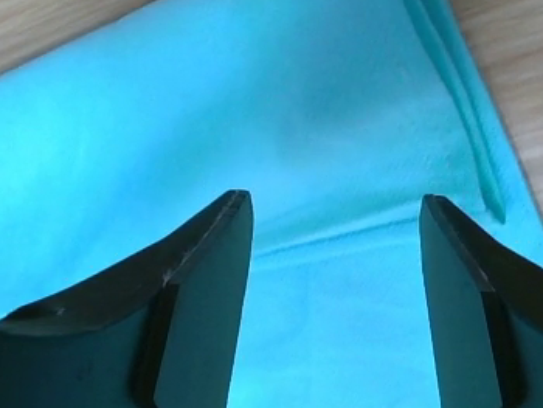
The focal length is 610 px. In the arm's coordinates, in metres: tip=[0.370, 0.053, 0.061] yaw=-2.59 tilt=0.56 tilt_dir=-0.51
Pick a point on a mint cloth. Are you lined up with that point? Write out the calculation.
Mint cloth: pixel (307, 78)
Where the gripper would land: (373, 141)
Offset right in the image ≈ -0.017 m
Offset up in the image ≈ 0.021 m
Image right, in the arm's axes = (cos(yaw), sin(yaw)) = (cos(-2.59), sin(-2.59)) = (-0.852, -0.524)
Image up, in the arm's axes = (-sin(yaw), cos(yaw)) = (0.524, -0.852)
Move = offset right * image right + offset up * image up = -0.017 * (-0.852, -0.524) + 0.021 * (0.524, -0.852) = (0.025, -0.009) m
New position = tip + move = (0.370, 0.053) + (0.025, -0.009) = (0.395, 0.044) m
Length of the move = sqrt(0.025^2 + (-0.009)^2) = 0.027 m
Lined up (within 0.02 m)? 0.027 >= 0.02, so no
